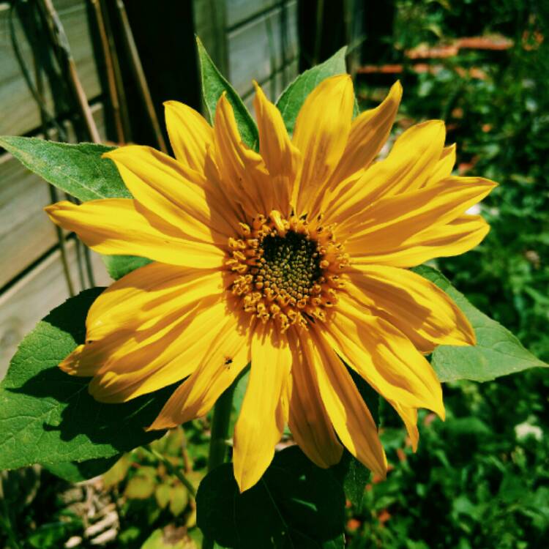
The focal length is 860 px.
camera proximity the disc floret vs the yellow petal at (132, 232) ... The yellow petal.
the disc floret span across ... 4.2 centimetres.
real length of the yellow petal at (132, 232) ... 5.6 centimetres.
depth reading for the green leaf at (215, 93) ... 29.3 centimetres.
